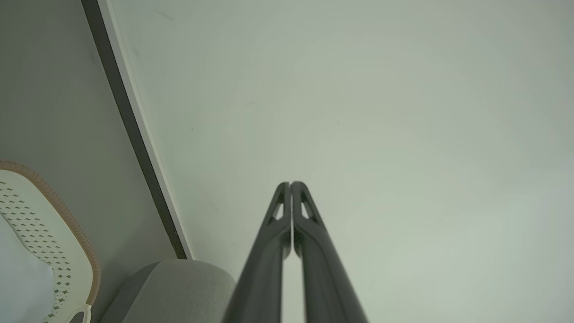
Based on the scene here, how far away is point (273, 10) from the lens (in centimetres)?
52.6

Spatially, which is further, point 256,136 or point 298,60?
point 256,136

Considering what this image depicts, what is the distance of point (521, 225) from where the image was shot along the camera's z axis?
788mm

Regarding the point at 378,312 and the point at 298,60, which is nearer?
the point at 298,60

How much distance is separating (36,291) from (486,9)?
104.9cm

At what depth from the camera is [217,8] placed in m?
0.527

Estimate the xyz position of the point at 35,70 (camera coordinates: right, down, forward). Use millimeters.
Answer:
(-490, -178, 424)

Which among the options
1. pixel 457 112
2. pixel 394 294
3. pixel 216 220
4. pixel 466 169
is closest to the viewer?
pixel 457 112

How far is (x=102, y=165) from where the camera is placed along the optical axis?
23.29 inches

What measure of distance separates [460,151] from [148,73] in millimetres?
895

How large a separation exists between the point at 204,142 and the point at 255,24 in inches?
13.66

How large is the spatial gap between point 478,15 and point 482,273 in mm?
991

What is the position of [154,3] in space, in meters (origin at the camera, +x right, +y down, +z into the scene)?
(-0.303, -0.363, 0.525)

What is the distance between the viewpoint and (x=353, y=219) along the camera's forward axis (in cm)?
81.6

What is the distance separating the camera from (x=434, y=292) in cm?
100.6

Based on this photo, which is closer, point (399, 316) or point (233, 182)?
point (233, 182)

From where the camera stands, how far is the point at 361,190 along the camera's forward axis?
0.754 meters

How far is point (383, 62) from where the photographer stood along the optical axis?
0.568 m

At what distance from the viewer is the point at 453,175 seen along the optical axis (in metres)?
0.706

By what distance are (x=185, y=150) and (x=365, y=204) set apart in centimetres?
61.2

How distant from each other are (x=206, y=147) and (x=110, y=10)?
39.4 cm

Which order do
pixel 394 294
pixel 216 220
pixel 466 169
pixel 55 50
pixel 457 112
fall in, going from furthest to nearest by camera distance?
pixel 394 294, pixel 216 220, pixel 466 169, pixel 457 112, pixel 55 50

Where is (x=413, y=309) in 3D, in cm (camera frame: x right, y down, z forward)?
(62.2, 73.0, 108.1)
